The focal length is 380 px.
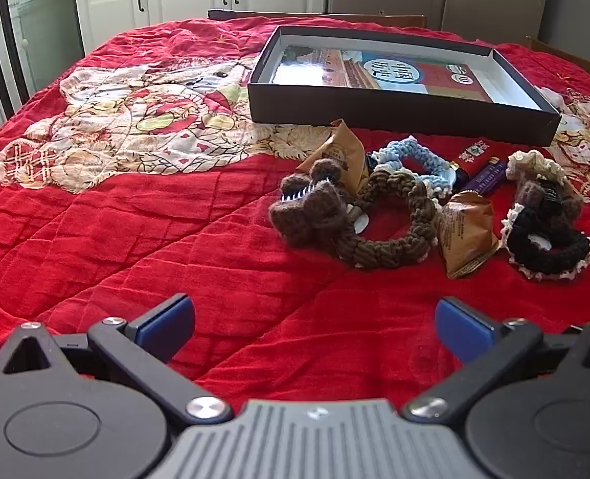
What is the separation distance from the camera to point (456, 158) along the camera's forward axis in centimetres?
29.6

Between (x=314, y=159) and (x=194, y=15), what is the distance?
1.76 meters

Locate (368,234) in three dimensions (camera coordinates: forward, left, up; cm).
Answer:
(24.7, -4.8, 0.3)

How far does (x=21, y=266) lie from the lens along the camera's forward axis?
0.728 ft

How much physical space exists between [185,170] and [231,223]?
0.07m

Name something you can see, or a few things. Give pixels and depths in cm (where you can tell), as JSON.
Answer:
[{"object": "brown crocheted ring", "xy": [389, 240]}, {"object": "brown paper packet", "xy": [468, 233], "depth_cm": 21.4}, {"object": "shallow black box", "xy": [400, 108], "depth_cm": 32.3}, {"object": "purple lighter", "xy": [489, 178], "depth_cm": 27.5}, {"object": "blue crocheted ring", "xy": [413, 160]}]

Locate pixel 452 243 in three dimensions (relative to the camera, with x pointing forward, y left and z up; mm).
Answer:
(219, -96, -4)

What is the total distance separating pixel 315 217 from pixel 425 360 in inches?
3.99

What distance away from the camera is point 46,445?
0.153ft

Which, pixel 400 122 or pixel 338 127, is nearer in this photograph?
pixel 338 127

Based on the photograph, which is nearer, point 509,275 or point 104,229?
point 509,275

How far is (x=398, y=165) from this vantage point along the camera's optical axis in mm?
254

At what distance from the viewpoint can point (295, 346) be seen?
0.19 metres

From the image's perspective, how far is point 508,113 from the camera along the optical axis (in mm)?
309

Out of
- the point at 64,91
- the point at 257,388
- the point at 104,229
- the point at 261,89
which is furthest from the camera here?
the point at 64,91

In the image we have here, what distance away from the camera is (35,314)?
0.20 meters

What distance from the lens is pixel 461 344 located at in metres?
0.11

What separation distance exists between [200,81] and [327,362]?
0.36 meters
